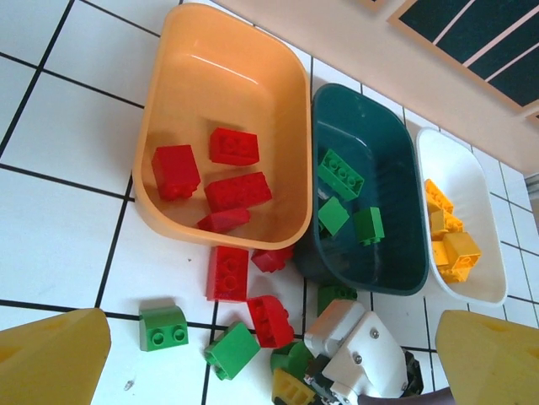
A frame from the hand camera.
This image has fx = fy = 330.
In normalised coordinates running from -1 at the left edge to +1 at the right edge, is the green brick located at 163,325's horizontal coordinate negative or positive?
negative

If the red lego located at 177,175 were moved to the opposite side of the gripper, would it then be to the left of the gripper from the camera's view?
no

Which side border of the image, left or right, has less space between it and the red lego located at 177,175?
left

Which way should the green brick located at 163,325 slide to get farther from the centre of the photo, left or right?
left

